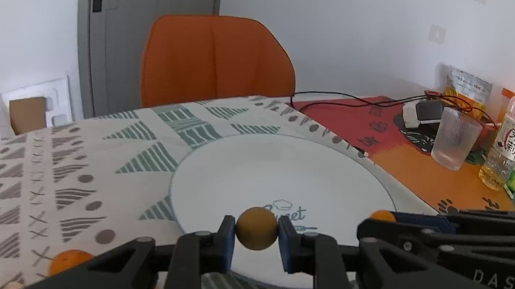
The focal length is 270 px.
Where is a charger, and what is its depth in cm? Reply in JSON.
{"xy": [423, 112], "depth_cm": 52.5}
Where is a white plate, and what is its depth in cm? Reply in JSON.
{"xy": [282, 166], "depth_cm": 29.9}
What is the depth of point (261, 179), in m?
0.282
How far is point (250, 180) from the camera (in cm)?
27.7
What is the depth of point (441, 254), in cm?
9.0
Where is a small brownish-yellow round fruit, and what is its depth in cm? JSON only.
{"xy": [256, 227], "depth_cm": 13.4}
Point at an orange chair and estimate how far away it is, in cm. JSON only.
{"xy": [217, 61], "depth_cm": 73.3}
